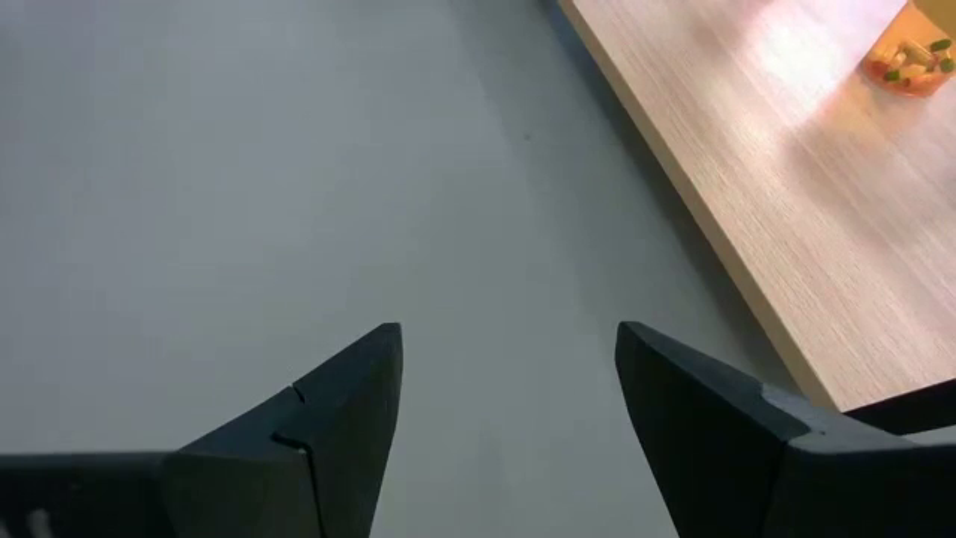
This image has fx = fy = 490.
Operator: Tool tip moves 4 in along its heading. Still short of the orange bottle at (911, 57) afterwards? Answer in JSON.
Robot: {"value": true}
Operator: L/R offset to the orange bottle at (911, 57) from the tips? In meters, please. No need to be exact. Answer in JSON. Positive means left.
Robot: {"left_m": -0.21}
